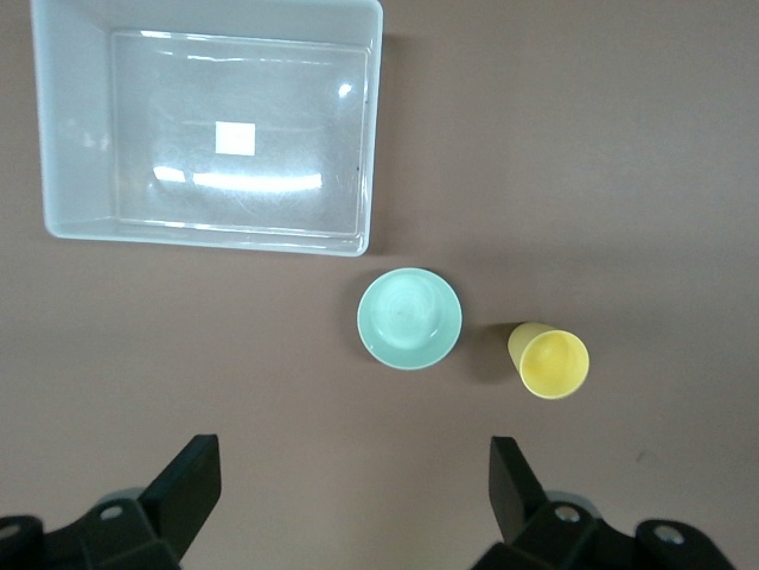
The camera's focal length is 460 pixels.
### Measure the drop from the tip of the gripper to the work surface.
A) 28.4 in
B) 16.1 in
B

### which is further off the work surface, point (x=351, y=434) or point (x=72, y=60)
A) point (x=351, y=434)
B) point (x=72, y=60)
B

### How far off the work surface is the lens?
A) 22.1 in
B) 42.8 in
A

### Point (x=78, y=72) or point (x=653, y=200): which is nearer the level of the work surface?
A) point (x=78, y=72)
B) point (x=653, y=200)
B

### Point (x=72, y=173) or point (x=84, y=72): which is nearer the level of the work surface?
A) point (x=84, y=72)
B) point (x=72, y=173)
A

